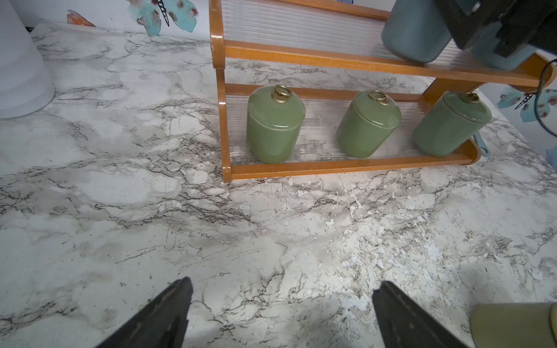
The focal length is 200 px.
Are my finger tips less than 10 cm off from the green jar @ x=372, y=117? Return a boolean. false
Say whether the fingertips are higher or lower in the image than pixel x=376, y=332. higher
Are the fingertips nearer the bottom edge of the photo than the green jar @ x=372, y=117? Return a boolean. true
